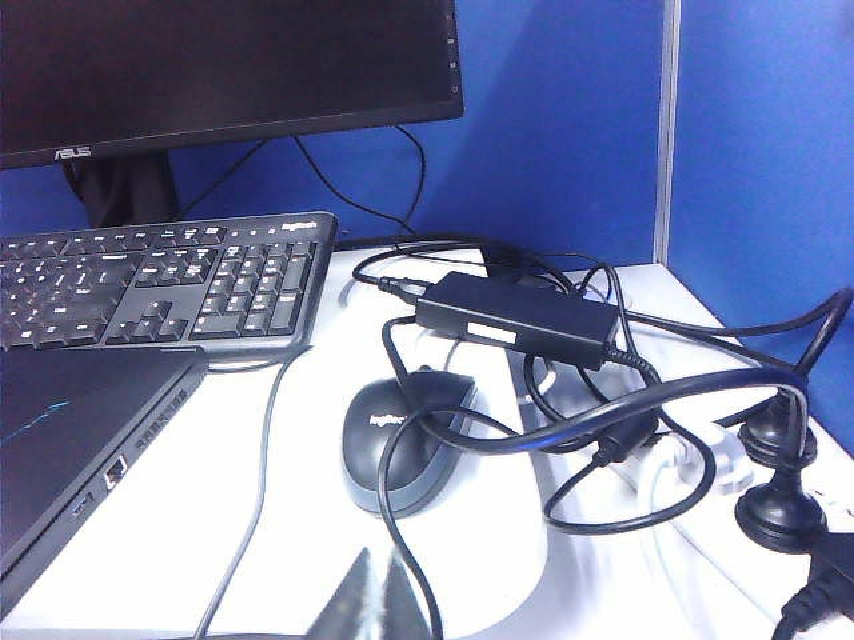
How far laterally do the gripper fingers have to travel to be aligned with the separate black keyboard at (230, 287) in cm? Use a full sentence.
The arm's lateral step to align the jaws with the separate black keyboard at (230, 287) is 15.3 cm to the left.

Tell me the gap between the fingertips and the mouse at (422, 466). (Unit: cm) Use a full sentence.
Measured from the fingertips, the mouse at (422, 466) is 17.2 cm away.

Is the gripper going to be short of the separate black keyboard at (230, 287) even after moving 20 cm in the direction it points? Answer yes or no.
yes

How far must you still advance to be level with the white logo at (380, 420) in cm? Use a full sentence.
The forward distance from the fingertips along the tool axis to the white logo at (380, 420) is 15.1 cm.

